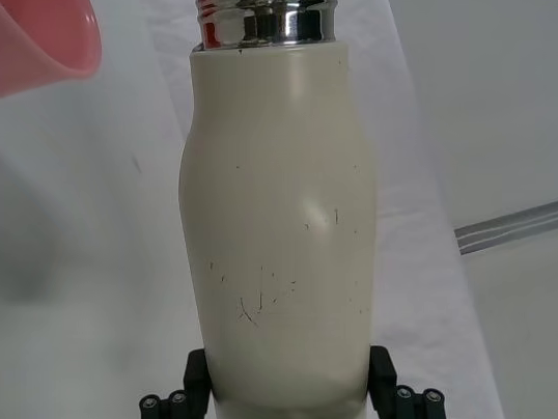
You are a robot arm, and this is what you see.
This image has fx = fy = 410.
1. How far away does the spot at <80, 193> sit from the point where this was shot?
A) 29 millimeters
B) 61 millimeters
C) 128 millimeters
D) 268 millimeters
D) 268 millimeters
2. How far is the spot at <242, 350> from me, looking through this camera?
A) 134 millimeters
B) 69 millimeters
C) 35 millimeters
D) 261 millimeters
A) 134 millimeters
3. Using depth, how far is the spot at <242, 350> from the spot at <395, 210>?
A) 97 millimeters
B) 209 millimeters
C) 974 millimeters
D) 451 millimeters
D) 451 millimeters
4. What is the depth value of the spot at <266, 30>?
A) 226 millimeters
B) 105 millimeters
B) 105 millimeters
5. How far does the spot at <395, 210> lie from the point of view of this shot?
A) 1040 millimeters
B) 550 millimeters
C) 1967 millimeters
B) 550 millimeters
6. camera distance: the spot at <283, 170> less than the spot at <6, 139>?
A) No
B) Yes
B) Yes
